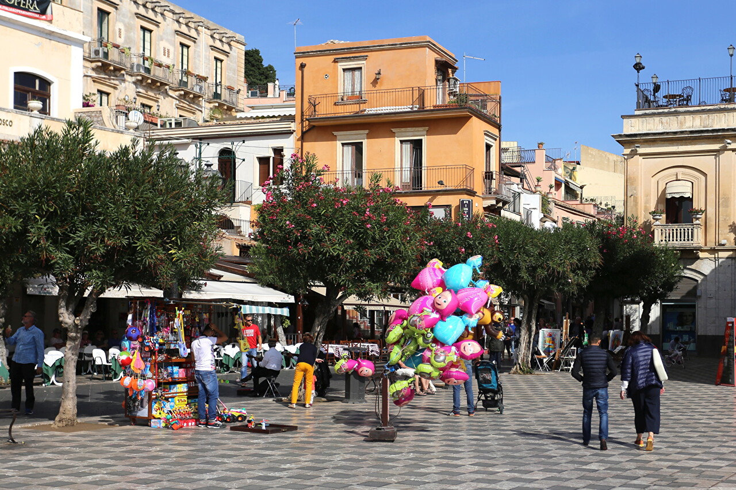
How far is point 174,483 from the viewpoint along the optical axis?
33.6 feet

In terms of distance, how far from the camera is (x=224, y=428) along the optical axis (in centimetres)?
1517

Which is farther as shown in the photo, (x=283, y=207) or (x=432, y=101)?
(x=432, y=101)

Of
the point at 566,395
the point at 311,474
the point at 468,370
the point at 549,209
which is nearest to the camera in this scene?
the point at 311,474

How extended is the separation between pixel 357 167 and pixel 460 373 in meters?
26.9

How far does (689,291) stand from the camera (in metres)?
38.6

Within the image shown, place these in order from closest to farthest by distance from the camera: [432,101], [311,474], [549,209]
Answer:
1. [311,474]
2. [432,101]
3. [549,209]

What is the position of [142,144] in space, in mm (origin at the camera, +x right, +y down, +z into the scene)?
(-7127, -3186, 28984)

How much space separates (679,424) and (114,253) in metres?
10.2

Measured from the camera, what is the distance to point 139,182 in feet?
47.0

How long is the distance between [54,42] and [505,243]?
49.3 feet

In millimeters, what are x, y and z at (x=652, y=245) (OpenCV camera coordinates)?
(11359, 0, 36500)

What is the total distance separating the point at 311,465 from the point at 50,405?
8703mm

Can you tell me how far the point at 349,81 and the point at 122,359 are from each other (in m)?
27.6

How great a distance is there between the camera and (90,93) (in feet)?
138

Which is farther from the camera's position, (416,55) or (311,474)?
(416,55)

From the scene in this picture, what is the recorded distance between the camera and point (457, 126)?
39156mm

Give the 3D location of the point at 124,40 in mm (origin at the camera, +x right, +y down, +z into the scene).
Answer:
(-12185, -10243, 45812)

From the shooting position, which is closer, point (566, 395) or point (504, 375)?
point (566, 395)

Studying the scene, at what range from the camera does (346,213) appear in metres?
19.7

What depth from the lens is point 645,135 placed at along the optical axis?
3850cm

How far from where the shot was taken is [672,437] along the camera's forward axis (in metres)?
14.5

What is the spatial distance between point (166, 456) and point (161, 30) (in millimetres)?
39551
